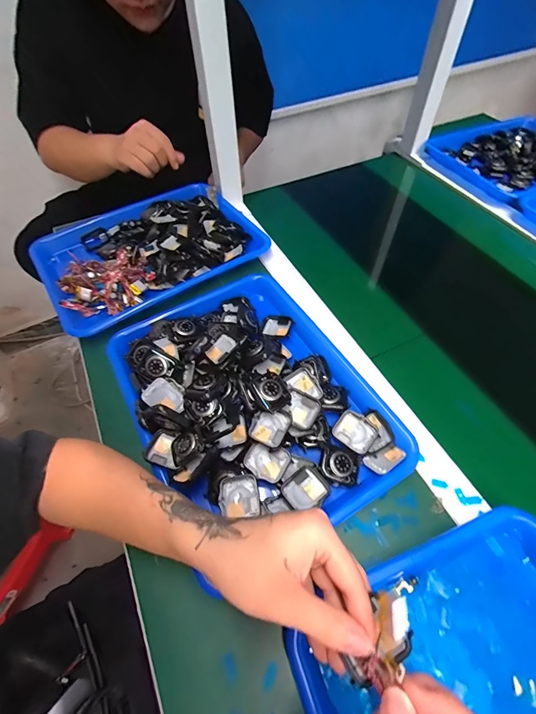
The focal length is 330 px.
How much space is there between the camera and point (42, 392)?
48.33 inches

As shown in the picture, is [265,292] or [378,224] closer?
[265,292]

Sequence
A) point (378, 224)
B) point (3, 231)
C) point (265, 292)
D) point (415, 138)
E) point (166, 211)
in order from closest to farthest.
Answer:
point (265, 292), point (166, 211), point (415, 138), point (378, 224), point (3, 231)

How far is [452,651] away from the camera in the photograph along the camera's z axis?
27.0 centimetres

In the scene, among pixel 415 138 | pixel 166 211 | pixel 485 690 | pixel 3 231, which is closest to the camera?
pixel 485 690

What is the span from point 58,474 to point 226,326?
0.236 metres

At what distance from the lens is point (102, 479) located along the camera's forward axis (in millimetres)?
288

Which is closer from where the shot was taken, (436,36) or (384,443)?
(384,443)

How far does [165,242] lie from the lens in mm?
519

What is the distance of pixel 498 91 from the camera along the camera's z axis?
1.494 meters

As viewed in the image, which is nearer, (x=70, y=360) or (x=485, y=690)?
(x=485, y=690)

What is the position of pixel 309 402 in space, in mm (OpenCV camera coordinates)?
(46, 51, 368)

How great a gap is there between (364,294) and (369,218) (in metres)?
0.179

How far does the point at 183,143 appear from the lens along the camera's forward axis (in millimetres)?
955

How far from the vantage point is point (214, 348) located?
0.410m

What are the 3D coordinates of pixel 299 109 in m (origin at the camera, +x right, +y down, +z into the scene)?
(0.098, -0.774, 1.037)

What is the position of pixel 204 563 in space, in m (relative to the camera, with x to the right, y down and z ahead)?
(-0.043, 0.139, 0.223)

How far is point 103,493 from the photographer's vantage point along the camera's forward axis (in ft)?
0.927

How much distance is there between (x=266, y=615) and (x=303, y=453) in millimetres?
171

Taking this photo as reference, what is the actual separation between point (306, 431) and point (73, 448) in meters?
0.233

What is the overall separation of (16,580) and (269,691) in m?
0.959

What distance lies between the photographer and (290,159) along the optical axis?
1.171 meters

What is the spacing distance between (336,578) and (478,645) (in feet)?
0.545
